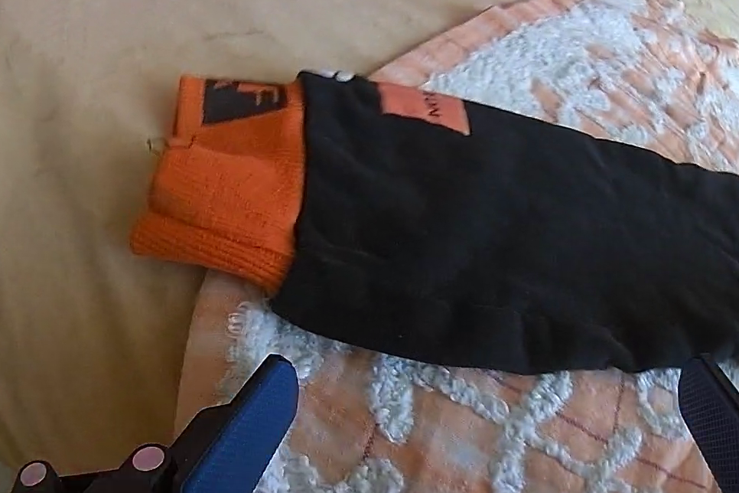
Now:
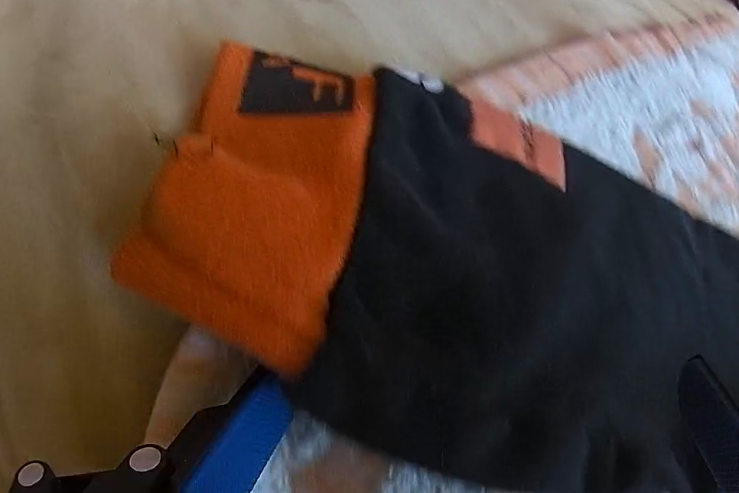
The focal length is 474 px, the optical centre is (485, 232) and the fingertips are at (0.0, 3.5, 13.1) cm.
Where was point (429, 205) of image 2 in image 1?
[357, 160]
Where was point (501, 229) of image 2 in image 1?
[417, 170]
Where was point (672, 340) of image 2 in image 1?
[588, 238]
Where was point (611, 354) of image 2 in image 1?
[529, 252]
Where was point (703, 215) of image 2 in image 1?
[608, 137]
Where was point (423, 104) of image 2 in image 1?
[341, 92]
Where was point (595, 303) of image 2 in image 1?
[508, 215]
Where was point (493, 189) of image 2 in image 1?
[406, 142]
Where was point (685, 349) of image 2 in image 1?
[604, 245]
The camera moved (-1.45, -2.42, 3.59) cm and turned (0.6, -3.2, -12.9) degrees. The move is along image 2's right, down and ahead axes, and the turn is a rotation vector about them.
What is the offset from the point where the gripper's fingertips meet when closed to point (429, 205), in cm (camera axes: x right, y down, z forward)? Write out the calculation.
Match in image 1: (357, 160)
Lens distortion: small
Without the rotation = (357, 160) rotated by (-0.6, 3.2, 12.9) degrees = (403, 142)
Parallax in y = 142 - 205 = -63 px
Pixels from centre = 142 - 232 = -90 px
Depth = (focal length · move down - pixels from centre · move ahead) / parallax = (474 · (-2.42) - (-90) · 3.59) / (-63) = (-1147.08 - (-323.1)) / (-63) = -823.98 / (-63) = 13.1 cm
Right of the camera = (x - centre x) · depth / focal length = (429 - 485) · 13.1 / 474 = -1.5 cm
Down from the camera = (y - centre y) · depth / focal length = (205 - 232) · 13.1 / 474 = -0.7 cm
From the fingertips = (right, down, depth) - fingertips = (-1.5, -0.7, 13.1) - (0.0, 3.5, 13.1) = (-1.5, -4.2, 0.0) cm
If I closed now, would that point be between the fingertips? no
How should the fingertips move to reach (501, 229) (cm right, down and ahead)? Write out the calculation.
Match in image 1: (417, 170)
Lens distortion: small
Without the rotation = (417, 170) rotated by (-0.6, 3.2, 12.9) degrees = (459, 165)
Parallax in y = 165 - 229 = -64 px
Pixels from centre = 165 - 232 = -67 px
Depth = (focal length · move down - pixels from centre · move ahead) / parallax = (474 · (-2.42) - (-67) · 3.59) / (-64) = (-1147.08 - (-240.53)) / (-64) = -906.55 / (-64) = 14.2 cm
Right of the camera = (x - centre x) · depth / focal length = (501 - 485) · 14.2 / 474 = 0.5 cm
Down from the camera = (y - centre y) · depth / focal length = (229 - 232) · 14.2 / 474 = -0.1 cm
From the fingertips = (right, down, depth) - fingertips = (0.5, -0.1, 14.2) - (0.0, 3.5, 13.1) = (0.5, -3.6, 1.1) cm
If I closed now, would that point be between the fingertips? no
